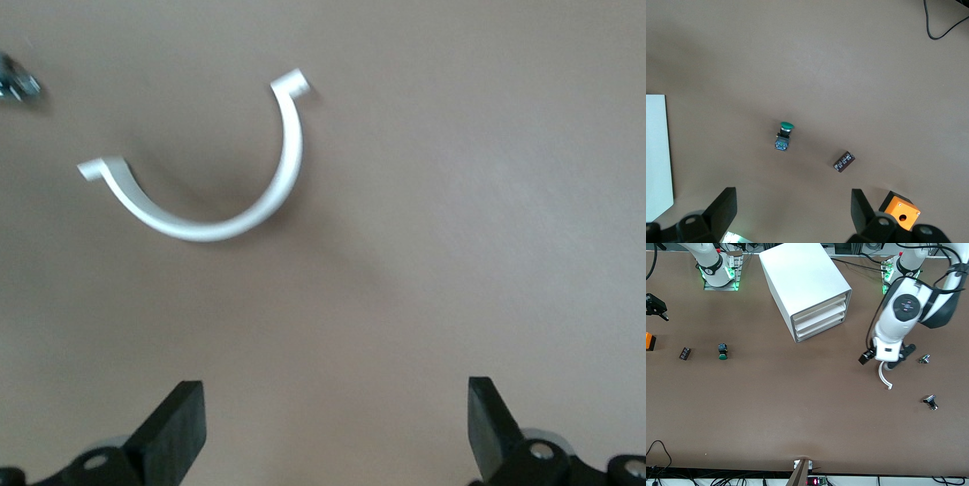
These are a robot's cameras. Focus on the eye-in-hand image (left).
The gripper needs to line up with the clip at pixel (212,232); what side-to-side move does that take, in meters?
0.114 m to the left
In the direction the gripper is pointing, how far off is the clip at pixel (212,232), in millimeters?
about 199 mm
